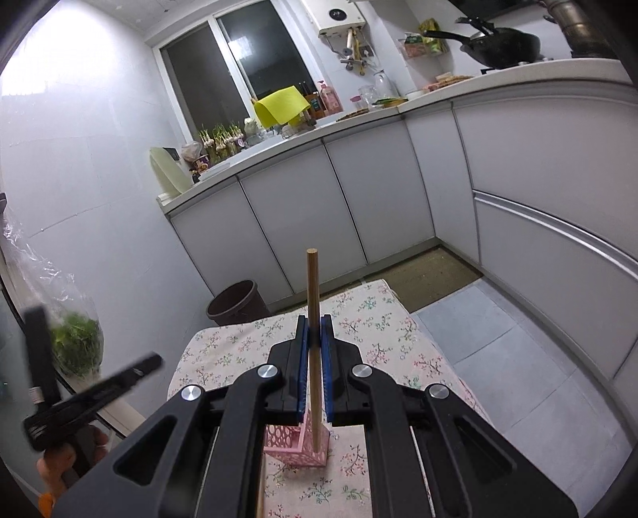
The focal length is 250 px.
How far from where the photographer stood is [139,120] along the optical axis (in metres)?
0.897

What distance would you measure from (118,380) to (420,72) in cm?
166.3

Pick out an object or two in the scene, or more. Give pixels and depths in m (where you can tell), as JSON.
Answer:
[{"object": "pink basket", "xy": [297, 448], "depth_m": 0.239}, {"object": "chopstick", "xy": [312, 303]}, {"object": "dark bin", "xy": [235, 301]}, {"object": "yellow cloth", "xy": [280, 105], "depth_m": 1.073}]

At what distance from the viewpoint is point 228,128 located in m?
1.414

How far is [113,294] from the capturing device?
55.6 cm

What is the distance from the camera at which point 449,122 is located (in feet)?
2.112

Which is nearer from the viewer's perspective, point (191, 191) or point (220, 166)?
point (191, 191)

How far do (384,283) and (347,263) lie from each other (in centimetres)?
56.0

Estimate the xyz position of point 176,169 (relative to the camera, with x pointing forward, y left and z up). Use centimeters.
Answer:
(112.1, 75.5, 51.4)

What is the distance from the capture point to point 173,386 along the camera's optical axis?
0.503 m

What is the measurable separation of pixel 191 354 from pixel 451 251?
1236mm

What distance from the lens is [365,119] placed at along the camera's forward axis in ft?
3.010

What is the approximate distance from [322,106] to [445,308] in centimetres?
139.4

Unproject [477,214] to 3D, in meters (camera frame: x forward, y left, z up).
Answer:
(0.737, -0.590, 0.181)

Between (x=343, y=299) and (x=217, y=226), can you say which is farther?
(x=217, y=226)

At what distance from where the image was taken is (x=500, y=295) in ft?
2.493

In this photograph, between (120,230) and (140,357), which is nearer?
(140,357)

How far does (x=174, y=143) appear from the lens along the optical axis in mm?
1280
